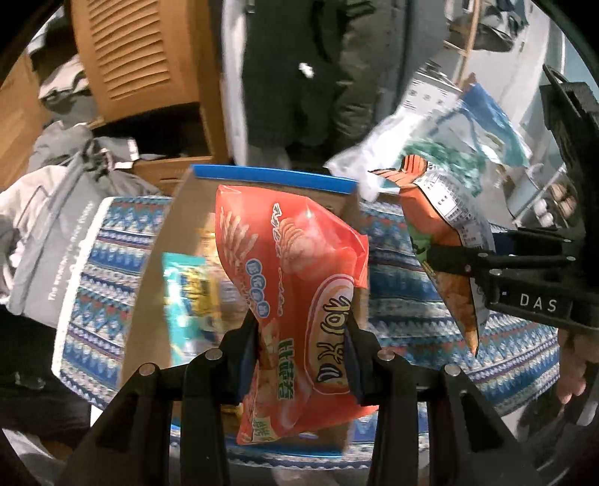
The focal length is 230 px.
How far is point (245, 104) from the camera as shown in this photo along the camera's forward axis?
0.446m

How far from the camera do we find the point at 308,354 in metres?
0.102

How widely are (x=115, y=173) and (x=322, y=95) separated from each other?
0.751 m

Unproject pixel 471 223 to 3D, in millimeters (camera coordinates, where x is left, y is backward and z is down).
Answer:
(-107, -112, -18)

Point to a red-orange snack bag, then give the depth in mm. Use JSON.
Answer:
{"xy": [296, 284], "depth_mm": 107}

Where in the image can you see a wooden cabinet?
(150, 56)

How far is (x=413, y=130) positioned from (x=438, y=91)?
204 mm

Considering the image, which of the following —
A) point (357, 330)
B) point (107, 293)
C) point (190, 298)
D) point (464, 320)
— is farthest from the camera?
point (107, 293)

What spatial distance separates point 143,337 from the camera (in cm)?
20.0

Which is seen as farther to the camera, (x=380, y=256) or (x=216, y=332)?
(x=380, y=256)

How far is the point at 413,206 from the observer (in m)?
0.120

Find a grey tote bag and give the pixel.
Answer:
(52, 239)

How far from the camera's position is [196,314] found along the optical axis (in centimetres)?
22.0

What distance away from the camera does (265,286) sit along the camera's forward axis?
10.2 centimetres

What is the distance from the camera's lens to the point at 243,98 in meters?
0.446

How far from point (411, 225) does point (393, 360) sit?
95 mm

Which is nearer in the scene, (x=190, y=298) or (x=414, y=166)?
(x=414, y=166)

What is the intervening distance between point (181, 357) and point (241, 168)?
0.234 metres

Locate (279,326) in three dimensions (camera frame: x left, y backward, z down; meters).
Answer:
(0.009, -0.103, 0.035)

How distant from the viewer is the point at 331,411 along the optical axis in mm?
99
